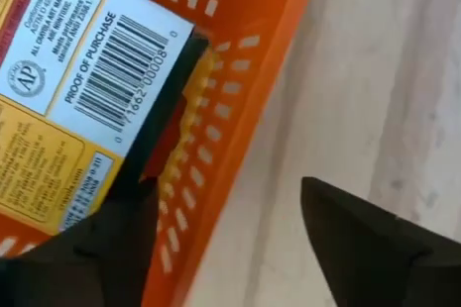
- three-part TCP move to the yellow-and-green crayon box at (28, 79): left 5 cm; up 4 cm; back 2 cm
